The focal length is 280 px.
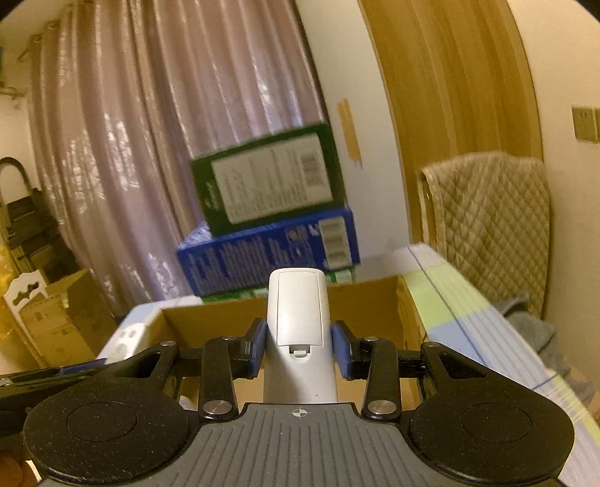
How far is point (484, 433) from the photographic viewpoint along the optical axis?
0.135 ft

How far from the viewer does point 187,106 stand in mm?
1193

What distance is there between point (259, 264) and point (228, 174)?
0.465ft

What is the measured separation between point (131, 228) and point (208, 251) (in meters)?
1.327

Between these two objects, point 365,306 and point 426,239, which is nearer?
point 365,306

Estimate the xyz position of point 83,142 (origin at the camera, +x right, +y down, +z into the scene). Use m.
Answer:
(-1.271, -0.693, 1.188)

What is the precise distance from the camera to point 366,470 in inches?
1.54

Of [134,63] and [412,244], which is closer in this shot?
[412,244]

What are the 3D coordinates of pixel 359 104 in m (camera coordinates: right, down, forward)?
(0.177, -0.454, 0.721)

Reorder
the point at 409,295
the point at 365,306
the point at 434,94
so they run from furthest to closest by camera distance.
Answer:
the point at 434,94 > the point at 365,306 > the point at 409,295

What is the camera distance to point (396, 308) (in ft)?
1.067

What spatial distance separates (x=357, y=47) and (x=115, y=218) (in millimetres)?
1516

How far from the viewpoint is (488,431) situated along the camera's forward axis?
4.1 centimetres

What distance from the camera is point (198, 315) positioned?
1.199 feet

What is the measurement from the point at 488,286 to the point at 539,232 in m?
0.225

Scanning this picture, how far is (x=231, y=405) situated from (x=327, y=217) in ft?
1.145

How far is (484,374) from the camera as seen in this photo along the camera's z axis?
62 mm

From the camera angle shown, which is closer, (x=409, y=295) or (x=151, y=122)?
(x=409, y=295)

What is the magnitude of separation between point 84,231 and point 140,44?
1181 mm

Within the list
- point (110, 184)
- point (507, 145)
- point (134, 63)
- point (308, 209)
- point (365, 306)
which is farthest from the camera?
point (110, 184)

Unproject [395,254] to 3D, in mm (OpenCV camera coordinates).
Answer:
(224, -10, 626)

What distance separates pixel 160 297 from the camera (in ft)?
5.316

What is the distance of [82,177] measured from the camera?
1.273m
